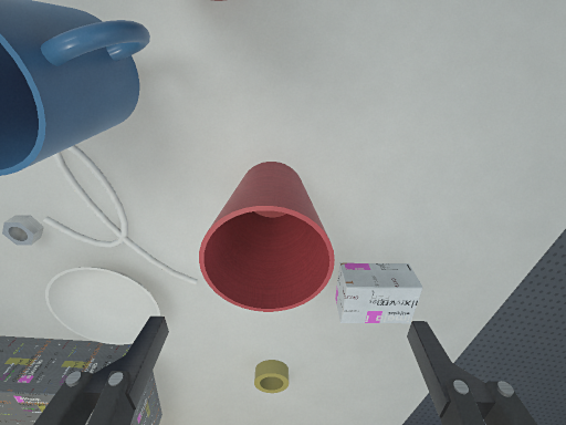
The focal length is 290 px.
To center the gripper on the bowl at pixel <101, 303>, go left or right?
left
how far is the roll of tape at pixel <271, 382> off the gripper centerline, left or right (centimeters)? No need to be exact. Number only. Use signs: + is right.
-2
What is the distance that the fingertips are from the spot at pixel <477, 211> (centimeters)? No need to be exact. Number only.
24
Does aligning the hand with the box seen at <377, 292> involve moving right?
yep
Which ways, and how much each, should the gripper shift so its fingertips land on the mug seen at <59, 85> (centimeters)? No need to be exact. Number only. Count right and up and forward as positive.
(-11, 9, 6)
Q: fingertip offset to the box seen at <49, 368> in gripper frame (centimeters)? No need to be exact. Number only. Positive means right and up and forward.
(-28, -22, 11)
What's the camera's distance to the bowl (centimeters)? No need to be exact. Number only.
33
